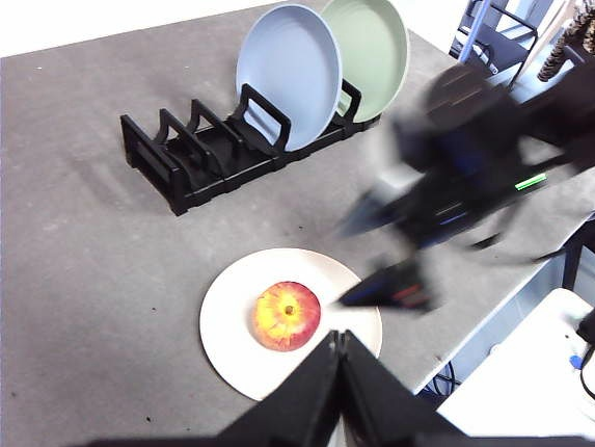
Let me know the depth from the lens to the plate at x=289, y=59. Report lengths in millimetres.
676 millimeters
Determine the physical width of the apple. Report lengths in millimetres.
69 millimeters
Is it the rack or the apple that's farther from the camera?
the rack
